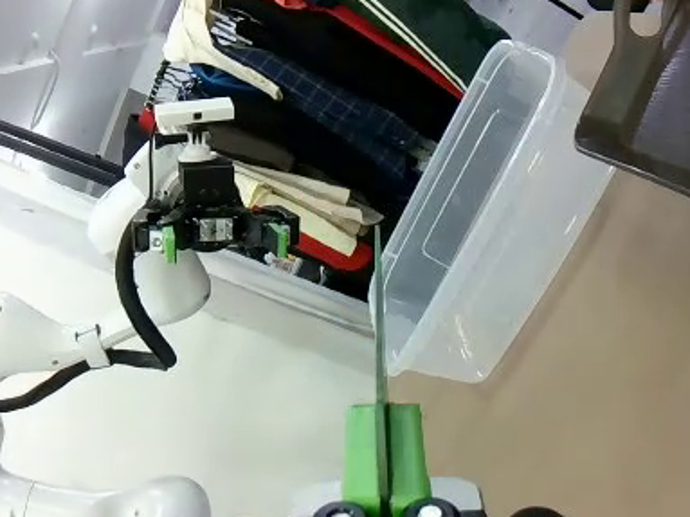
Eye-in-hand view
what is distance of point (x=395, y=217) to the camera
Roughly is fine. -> Roughly 2.0 m.
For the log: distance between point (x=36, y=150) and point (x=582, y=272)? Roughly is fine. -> Roughly 2.0 m.
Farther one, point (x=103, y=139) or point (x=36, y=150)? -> Point (x=103, y=139).
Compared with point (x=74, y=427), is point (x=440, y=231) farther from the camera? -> No.
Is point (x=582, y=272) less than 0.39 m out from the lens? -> No.
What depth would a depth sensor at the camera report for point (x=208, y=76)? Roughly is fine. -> Roughly 1.8 m.
